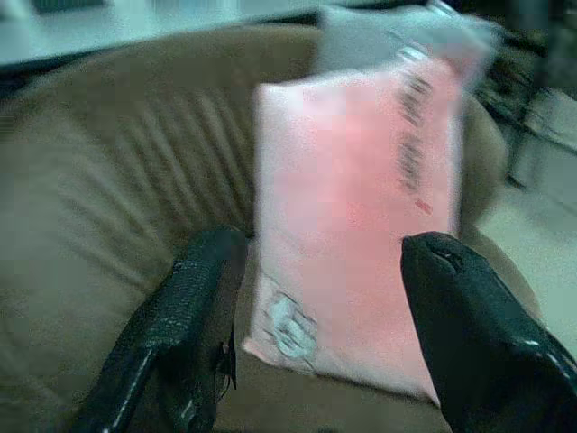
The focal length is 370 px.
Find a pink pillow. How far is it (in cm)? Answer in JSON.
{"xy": [352, 207], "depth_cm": 42.4}
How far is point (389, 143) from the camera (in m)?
0.408
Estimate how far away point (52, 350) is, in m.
0.411
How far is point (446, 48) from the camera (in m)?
0.461
